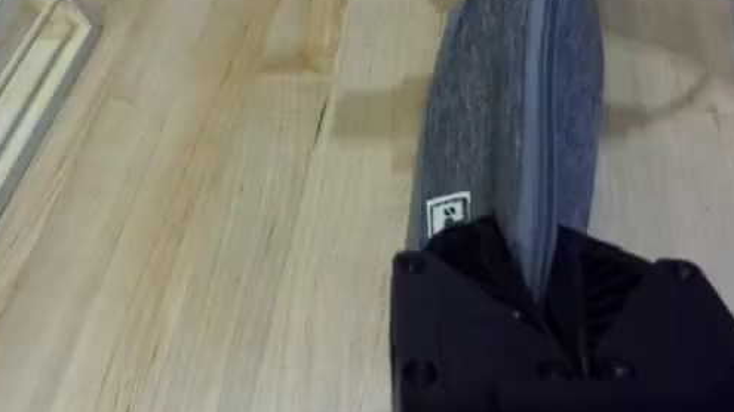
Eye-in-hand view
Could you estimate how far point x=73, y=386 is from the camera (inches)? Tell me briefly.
Relative to the camera, point x=73, y=386 sits at a depth of 9.9 in.

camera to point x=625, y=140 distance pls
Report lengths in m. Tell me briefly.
The z-distance from the camera to point x=625, y=140 is 0.278 m.

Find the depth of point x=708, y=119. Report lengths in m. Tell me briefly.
Measured from the camera, point x=708, y=119 is 0.278 m away.

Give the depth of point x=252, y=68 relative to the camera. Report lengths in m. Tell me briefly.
Relative to the camera, point x=252, y=68 sits at a depth of 0.328 m.

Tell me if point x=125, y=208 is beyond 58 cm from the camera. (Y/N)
N

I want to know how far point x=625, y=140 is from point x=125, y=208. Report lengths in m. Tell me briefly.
Point x=625, y=140 and point x=125, y=208 are 0.267 m apart.

